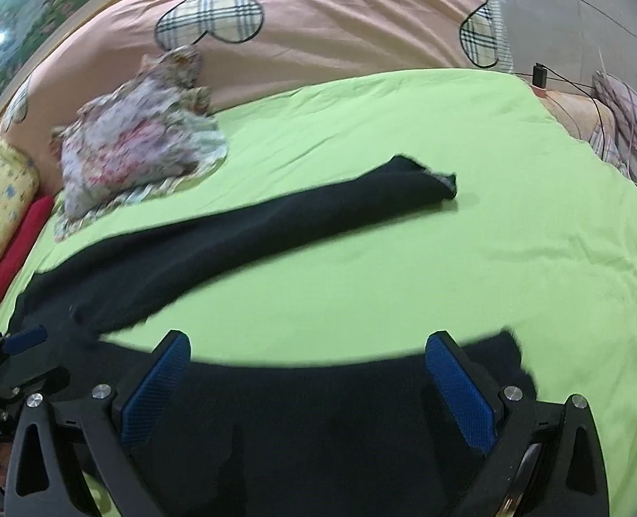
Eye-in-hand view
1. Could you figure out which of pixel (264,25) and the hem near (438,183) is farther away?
pixel (264,25)
